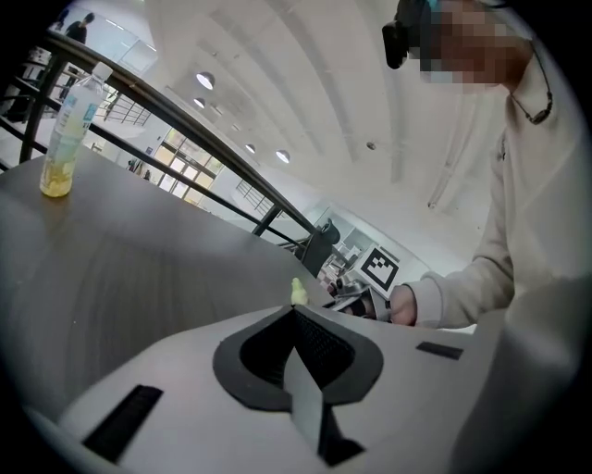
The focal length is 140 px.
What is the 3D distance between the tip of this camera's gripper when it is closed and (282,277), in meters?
0.445

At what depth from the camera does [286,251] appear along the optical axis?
93.4 centimetres

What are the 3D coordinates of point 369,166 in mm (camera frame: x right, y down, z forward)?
(2173, -1945, 3421)

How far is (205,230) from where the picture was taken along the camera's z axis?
0.400 metres

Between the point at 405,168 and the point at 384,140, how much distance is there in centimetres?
82.8

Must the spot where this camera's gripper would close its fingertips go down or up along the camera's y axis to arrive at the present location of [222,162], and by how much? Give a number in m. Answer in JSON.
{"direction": "up", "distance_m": 0.379}

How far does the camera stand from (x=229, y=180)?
20.644 feet

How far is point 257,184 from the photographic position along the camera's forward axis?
719mm

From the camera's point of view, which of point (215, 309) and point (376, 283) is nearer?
point (376, 283)

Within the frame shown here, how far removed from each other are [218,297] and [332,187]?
4448mm

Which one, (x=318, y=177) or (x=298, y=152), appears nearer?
(x=318, y=177)

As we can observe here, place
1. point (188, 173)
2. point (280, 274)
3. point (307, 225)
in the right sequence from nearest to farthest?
1. point (280, 274)
2. point (307, 225)
3. point (188, 173)

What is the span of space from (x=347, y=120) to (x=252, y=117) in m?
4.300

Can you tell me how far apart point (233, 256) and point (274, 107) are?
17.681 feet

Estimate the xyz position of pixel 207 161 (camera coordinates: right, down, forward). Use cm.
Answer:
(-400.3, -345.1, 552.1)

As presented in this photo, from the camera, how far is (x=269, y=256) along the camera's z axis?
626mm

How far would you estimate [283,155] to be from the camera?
159.96 inches

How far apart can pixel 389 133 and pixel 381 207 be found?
5.693ft

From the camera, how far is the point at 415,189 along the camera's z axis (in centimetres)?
265.0

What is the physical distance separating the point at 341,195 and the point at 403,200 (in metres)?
1.686

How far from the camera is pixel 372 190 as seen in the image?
134.28 inches

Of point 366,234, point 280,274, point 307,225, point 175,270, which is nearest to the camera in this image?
point 175,270

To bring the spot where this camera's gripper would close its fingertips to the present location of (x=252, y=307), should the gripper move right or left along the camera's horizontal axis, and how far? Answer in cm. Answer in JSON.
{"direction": "left", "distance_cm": 9.5}

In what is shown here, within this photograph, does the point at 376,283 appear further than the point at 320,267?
No

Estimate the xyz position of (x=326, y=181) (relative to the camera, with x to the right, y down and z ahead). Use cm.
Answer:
(108.9, -173.2, 432.8)

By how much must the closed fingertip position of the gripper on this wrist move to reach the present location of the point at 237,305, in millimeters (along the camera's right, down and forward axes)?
(-120, 90, 142)

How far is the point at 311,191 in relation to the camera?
4688 mm
